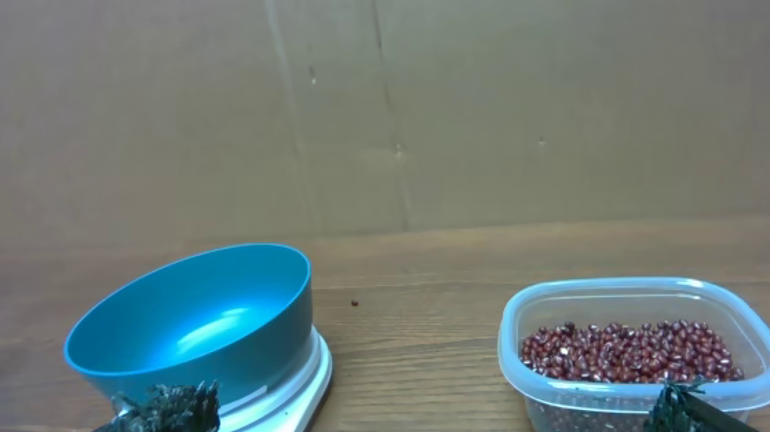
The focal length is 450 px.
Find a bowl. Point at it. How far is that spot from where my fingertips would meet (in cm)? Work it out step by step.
Where the fingertips would meet: pixel (436, 409), depth: about 9.5 cm
Bowl: pixel (207, 322), depth: about 39.6 cm
Ahead = object depth - fingertip depth = 39.6 - 9.5 = 30.1 cm
Right of the fingertips: about -20.4 cm
Down from the fingertips: about 3.4 cm
Total distance = sqrt(ahead^2 + right^2 + down^2) = sqrt(30.1^2 + (-20.4)^2 + 3.4^2) = 36.5 cm
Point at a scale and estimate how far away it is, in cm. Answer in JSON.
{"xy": [265, 420], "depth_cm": 31.1}
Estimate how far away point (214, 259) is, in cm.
39.8
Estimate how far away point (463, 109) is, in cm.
56.8
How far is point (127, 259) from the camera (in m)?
0.694
